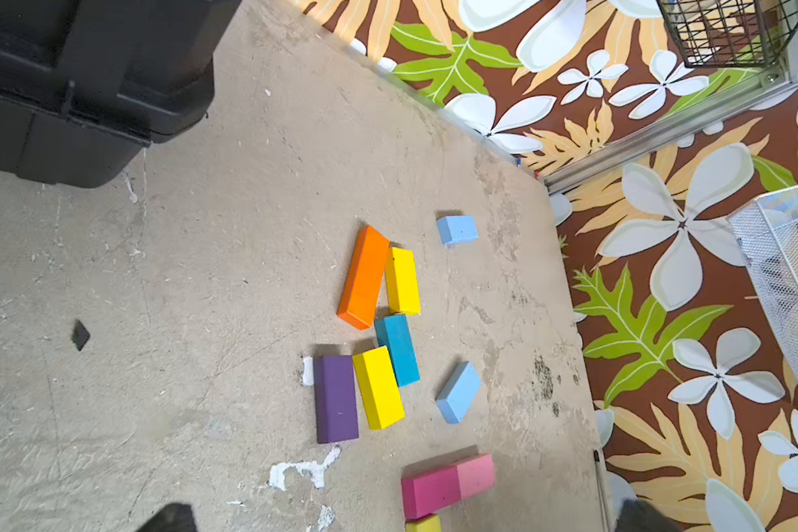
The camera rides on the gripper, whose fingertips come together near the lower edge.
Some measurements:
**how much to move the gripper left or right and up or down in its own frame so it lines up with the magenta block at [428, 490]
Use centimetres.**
right 1.3; down 23.3

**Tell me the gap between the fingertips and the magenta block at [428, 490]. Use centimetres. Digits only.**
30.6

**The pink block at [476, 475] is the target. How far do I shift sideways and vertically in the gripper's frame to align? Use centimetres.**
right 6.1; down 26.4

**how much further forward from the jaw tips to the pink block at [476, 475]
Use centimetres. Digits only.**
23.9

